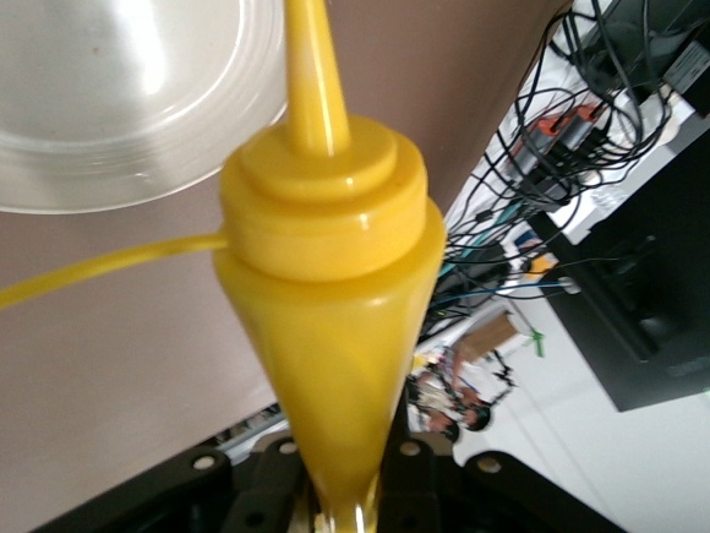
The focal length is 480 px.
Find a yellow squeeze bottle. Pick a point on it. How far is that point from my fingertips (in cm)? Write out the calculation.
Where the fingertips would meet: at (363, 413), depth ≈ 16.4 cm
Yellow squeeze bottle: at (331, 260), depth ≈ 7.4 cm
Ahead = object depth - fingertip depth = 7.4 - 16.4 = -9.0 cm
Right of the fingertips ≈ 0.1 cm
Down from the fingertips ≈ -5.7 cm
Total distance = √(ahead² + right² + down²) = √((-9.0)² + 0.1² + (-5.7)²) = 10.7 cm
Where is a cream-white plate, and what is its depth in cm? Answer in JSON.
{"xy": [142, 54], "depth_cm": 23.5}
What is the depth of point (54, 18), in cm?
20.0
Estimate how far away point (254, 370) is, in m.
0.826
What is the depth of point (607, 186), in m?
0.815
